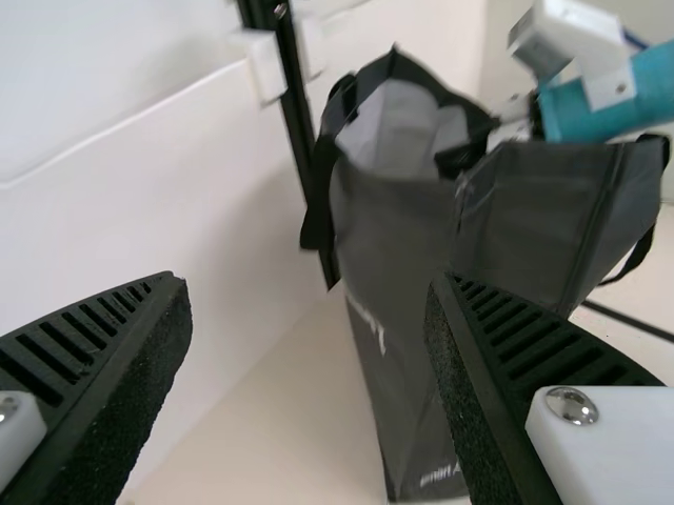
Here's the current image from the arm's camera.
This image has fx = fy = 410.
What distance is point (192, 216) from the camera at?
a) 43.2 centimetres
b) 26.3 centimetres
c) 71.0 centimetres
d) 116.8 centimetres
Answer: a
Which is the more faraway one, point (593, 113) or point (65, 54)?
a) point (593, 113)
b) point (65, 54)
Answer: b
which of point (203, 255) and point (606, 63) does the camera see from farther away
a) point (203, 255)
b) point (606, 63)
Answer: a
